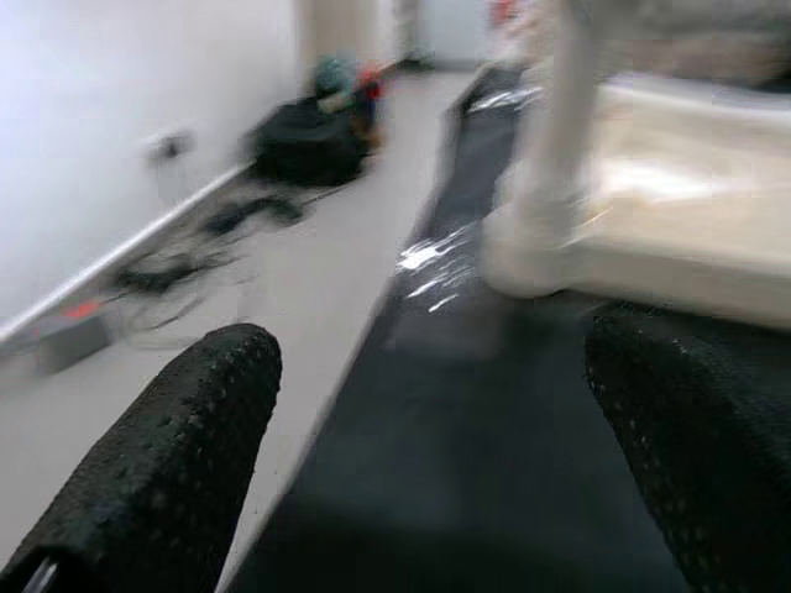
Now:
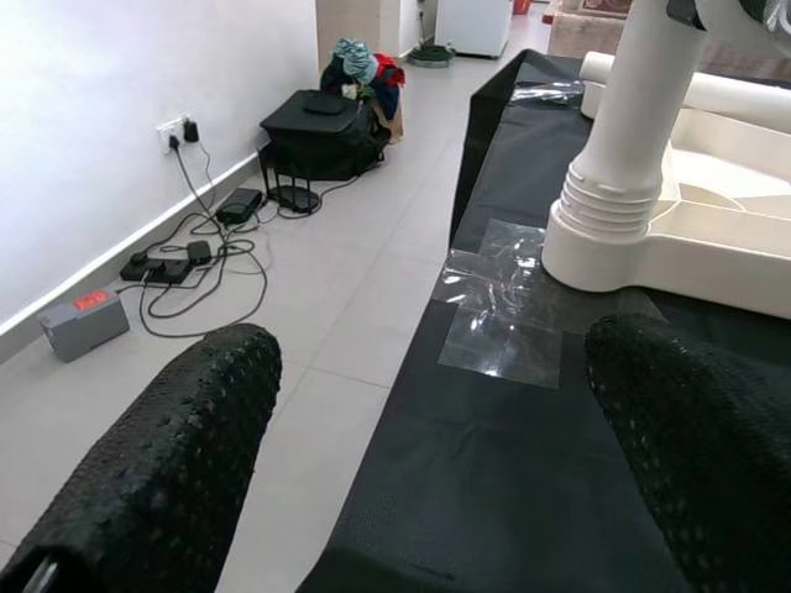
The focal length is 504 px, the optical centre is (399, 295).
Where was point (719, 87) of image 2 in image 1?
[649, 97]
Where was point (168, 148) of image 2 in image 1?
[154, 162]
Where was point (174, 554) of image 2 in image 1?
on the gripper
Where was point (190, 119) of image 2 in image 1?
[175, 133]
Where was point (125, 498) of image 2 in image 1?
on the gripper
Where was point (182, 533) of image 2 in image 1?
on the gripper
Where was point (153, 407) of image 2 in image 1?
on the gripper
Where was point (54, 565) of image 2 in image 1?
on the gripper
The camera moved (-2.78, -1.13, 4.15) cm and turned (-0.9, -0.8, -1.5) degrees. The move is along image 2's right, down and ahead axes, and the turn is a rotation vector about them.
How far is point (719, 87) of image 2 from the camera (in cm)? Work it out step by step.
Match in image 1: (649, 97)
Lens distortion: small
With the camera's turn undone = (649, 97) rotated by (0.9, 0.8, 1.5) degrees = (665, 93)
Shift in x = 665 - 719 = -54 px
Pixels from centre = 665 - 399 = 266 px
Depth = (focal length · move right - pixels from centre · move ahead) / shift = (504 · (-2.78) - 266 · 4.15) / (-54) = (-1401.12 - 1103.9) / (-54) = -2505.02 / (-54) = 46.4 cm
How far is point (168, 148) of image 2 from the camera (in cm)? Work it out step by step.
Match in image 1: (154, 162)
Lens distortion: small
With the camera's turn undone = (154, 162) rotated by (0.9, 0.8, 1.5) degrees = (165, 148)
Shift in x = 165 - 168 = -3 px, too small to triangulate
Depth ≈ 146.8 cm
